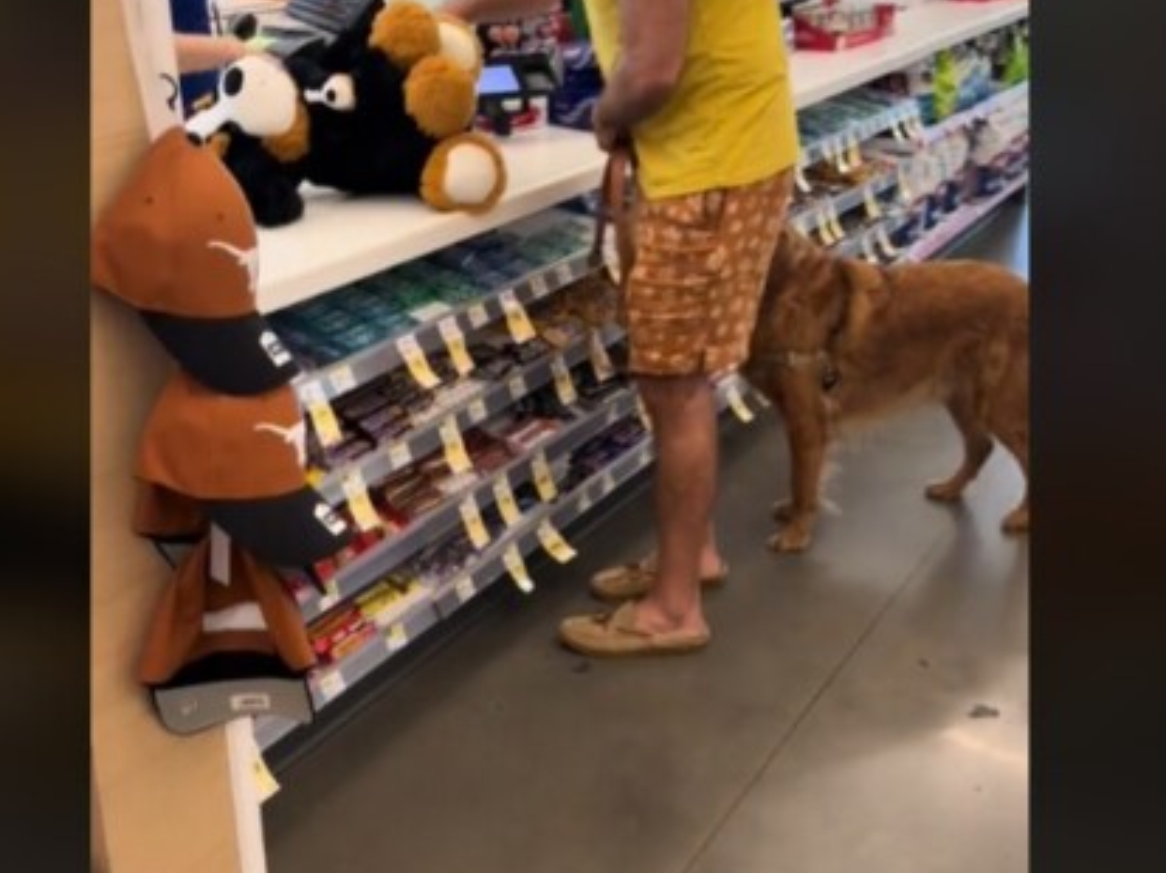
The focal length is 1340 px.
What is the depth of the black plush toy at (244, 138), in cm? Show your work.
Edge pixels: (262, 52), (263, 227)
Physical size: about 30.2 cm
Apparent size = sqrt((263 - 262)^2 + (227 - 52)^2) = 175 px
Distance = focal length * physical size / apparent size = 1340 * 30.2 / 175 = 231.2 cm
